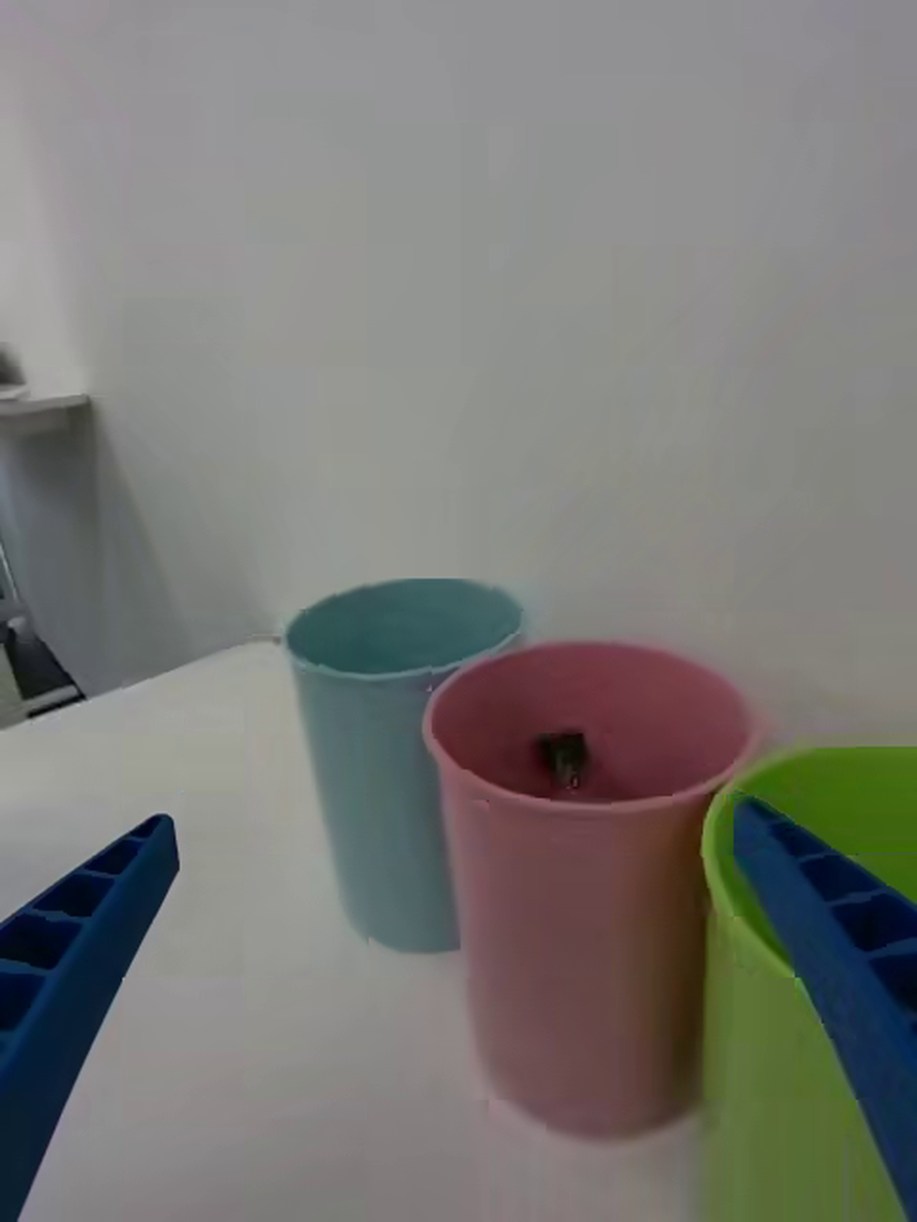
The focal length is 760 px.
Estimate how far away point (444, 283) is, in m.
0.610
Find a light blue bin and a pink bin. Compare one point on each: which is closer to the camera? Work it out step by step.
Light blue bin: pixel (363, 680), depth ≈ 42.7 cm
Pink bin: pixel (583, 948), depth ≈ 33.9 cm
Comparison: 33.9 < 42.7
Closer to the camera: pink bin
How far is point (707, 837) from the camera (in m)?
0.283
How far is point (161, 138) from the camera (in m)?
0.899
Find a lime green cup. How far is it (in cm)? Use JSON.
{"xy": [782, 1121], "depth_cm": 25.2}
